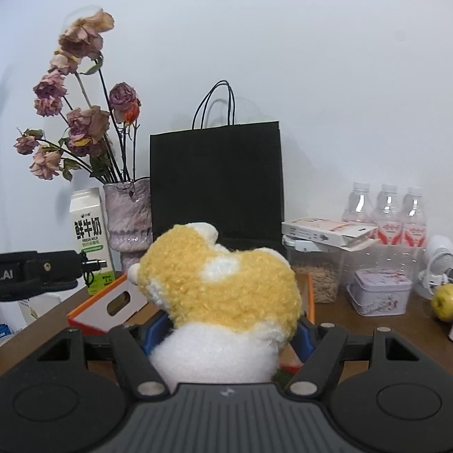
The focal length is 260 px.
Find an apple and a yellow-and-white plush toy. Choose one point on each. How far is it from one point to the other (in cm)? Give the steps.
Apple: at (447, 300), depth: about 32.2 cm
Yellow-and-white plush toy: at (221, 279), depth: about 11.0 cm
Difference in the image plane: about 38.8 cm
Depth difference = 32.2 - 11.0 = 21.2 cm
Distance = sqrt(difference in the image plane^2 + depth difference^2) = sqrt(38.8^2 + 21.2^2) = 44.2 cm
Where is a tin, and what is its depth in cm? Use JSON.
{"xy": [381, 291], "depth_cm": 38.7}
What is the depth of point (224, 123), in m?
0.504
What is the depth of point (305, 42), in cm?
39.6
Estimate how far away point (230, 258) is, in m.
0.120
